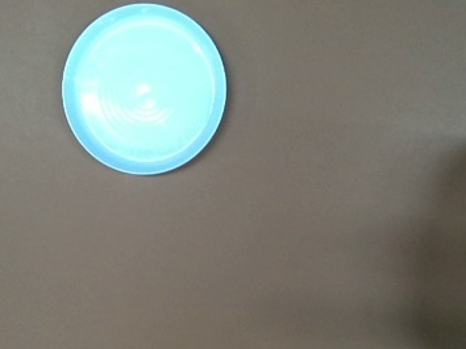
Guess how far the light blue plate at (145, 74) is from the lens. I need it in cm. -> 57.7 cm
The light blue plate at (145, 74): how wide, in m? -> 0.184 m
